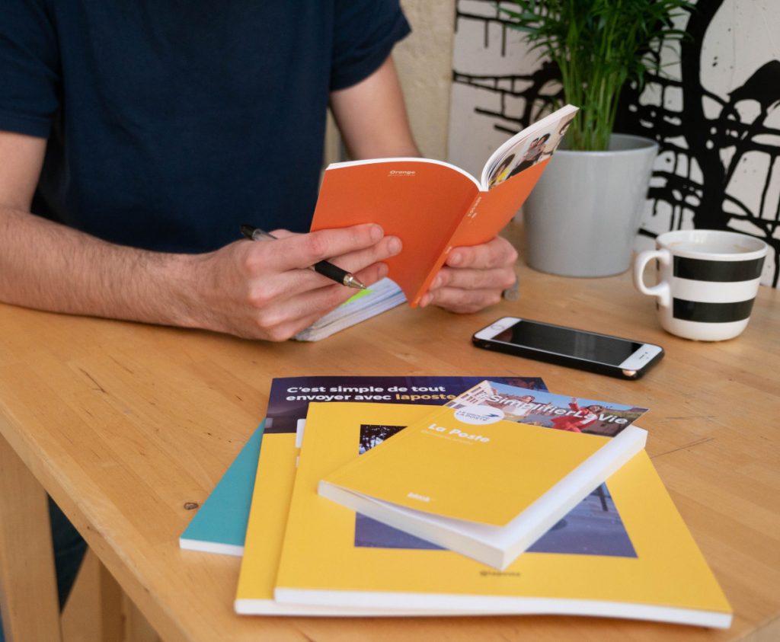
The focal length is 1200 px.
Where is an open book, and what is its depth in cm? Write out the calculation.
Location: (437, 199)
Endpoints: (314, 229), (573, 117)
Size in pixels = sqrt((573 - 314)**2 + (229 - 117)**2) = 282 px
Actual size ~ 20.3 cm
Distance from the camera = focal length * actual size / size in pixels = 1200 * 20.3 / 282 = 86.4 cm
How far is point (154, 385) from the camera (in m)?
0.83
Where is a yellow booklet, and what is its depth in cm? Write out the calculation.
Location: (546, 578)
Endpoints: (290, 522), (711, 575)
Size in pixels = sqrt((711 - 290)**2 + (575 - 522)**2) = 424 px
Actual size ~ 22.2 cm
Distance from the camera = focal length * actual size / size in pixels = 1200 * 22.2 / 424 = 62.8 cm
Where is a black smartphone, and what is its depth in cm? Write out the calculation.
Location: (570, 346)
Endpoints: (476, 332), (658, 360)
Size in pixels = sqrt((658 - 476)**2 + (360 - 332)**2) = 184 px
Actual size ~ 13.6 cm
Distance from the camera = focal length * actual size / size in pixels = 1200 * 13.6 / 184 = 88.7 cm
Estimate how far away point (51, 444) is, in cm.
75.5
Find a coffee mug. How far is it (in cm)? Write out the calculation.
Location: (704, 281)
Endpoints: (638, 289), (759, 275)
Size in pixels = sqrt((759 - 638)**2 + (289 - 275)**2) = 122 px
Actual size ~ 9.2 cm
Distance from the camera = focal length * actual size / size in pixels = 1200 * 9.2 / 122 = 90.5 cm
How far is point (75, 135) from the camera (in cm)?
109.3
